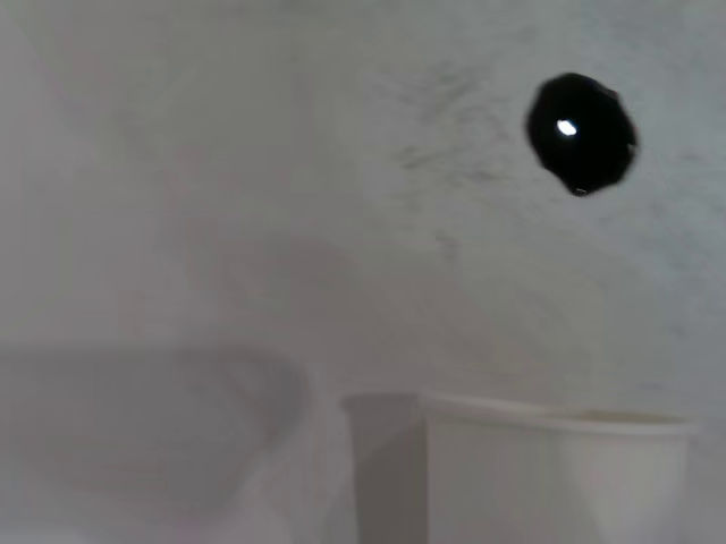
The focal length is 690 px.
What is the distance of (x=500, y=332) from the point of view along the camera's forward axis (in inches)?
8.98

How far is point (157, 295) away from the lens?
22.5 cm

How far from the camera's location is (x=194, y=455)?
21.9 centimetres

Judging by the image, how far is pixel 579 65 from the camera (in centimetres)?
24.4

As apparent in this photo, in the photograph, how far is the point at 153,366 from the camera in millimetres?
222

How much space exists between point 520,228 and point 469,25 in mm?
74

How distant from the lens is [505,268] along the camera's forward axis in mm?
231

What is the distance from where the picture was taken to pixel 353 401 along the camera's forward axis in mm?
224

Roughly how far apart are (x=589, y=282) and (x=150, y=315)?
14.5cm

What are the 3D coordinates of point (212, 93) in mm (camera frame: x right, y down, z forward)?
(-48, -62, 236)

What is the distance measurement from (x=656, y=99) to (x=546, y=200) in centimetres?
5.4

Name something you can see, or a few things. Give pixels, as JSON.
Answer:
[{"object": "stain", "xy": [579, 133]}]

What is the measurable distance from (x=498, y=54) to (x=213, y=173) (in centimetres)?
10.7

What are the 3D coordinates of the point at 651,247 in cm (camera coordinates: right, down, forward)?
(10.0, -0.9, 23.5)

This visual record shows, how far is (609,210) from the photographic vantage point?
0.237 metres
